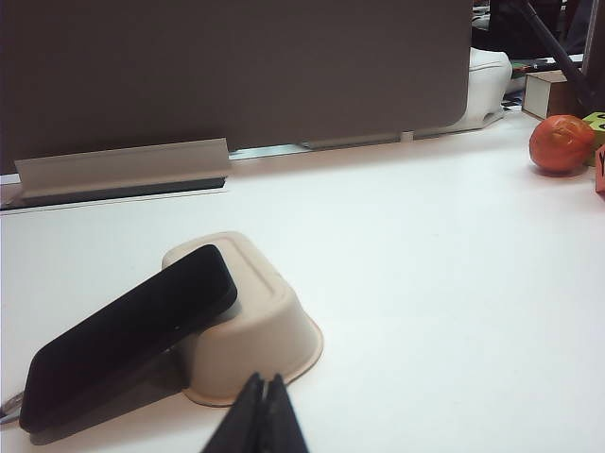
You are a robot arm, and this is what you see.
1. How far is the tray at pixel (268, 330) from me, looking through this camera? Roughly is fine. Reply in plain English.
Measured from the camera, the tray at pixel (268, 330) is 304 mm away.
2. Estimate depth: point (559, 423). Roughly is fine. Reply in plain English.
Looking through the camera, point (559, 423) is about 260 mm away.
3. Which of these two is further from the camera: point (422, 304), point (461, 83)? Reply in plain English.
In terms of distance to the camera, between point (422, 304) and point (461, 83) the larger belongs to point (461, 83).
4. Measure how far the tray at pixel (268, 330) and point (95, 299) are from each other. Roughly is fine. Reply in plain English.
Between the tray at pixel (268, 330) and point (95, 299), the distance is 225 mm.
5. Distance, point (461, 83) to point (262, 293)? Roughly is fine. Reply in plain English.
Point (262, 293) lies at a distance from point (461, 83) of about 583 mm.
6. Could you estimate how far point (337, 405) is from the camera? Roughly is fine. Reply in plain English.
Looking through the camera, point (337, 405) is about 289 mm away.
